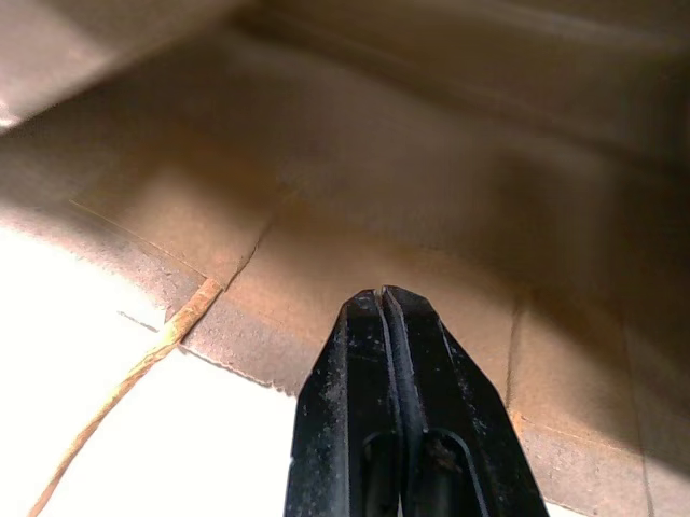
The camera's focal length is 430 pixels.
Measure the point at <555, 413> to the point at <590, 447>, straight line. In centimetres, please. 1.0 cm
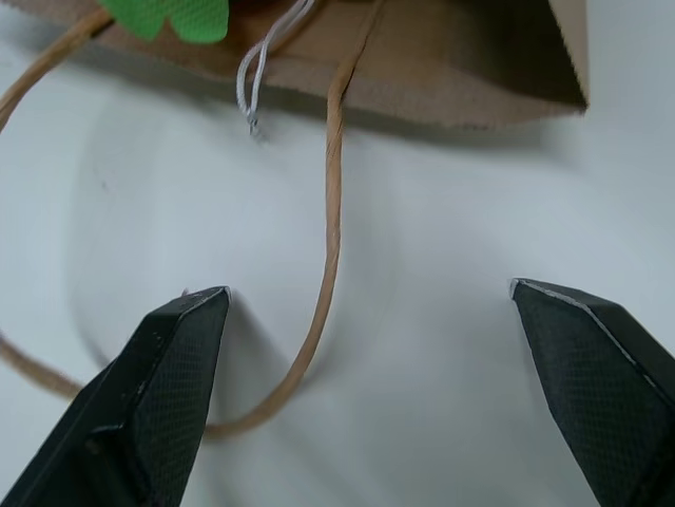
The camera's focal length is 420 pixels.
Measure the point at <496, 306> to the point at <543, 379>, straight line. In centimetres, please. 2.2 cm
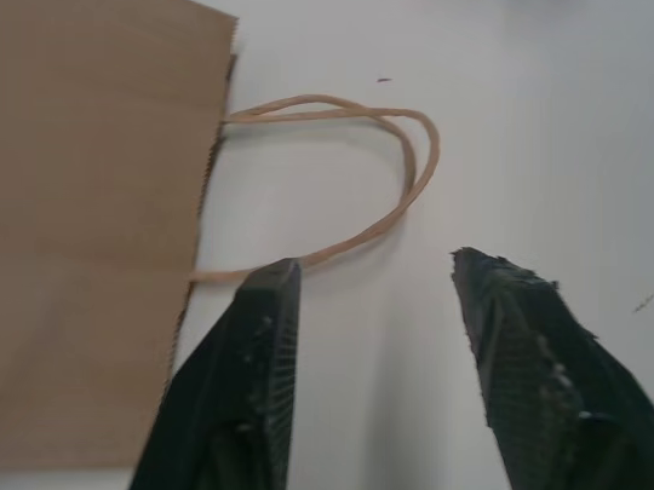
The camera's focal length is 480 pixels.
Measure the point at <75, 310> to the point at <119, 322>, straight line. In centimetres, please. 1.4 cm
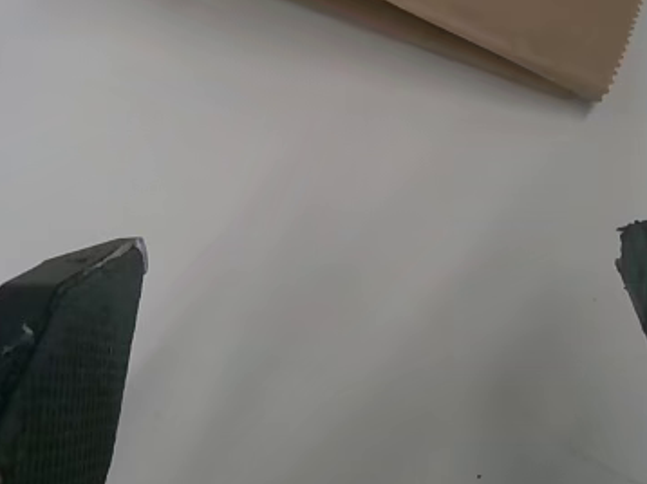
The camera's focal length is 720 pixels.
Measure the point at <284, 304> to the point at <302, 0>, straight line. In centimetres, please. 9.1 cm
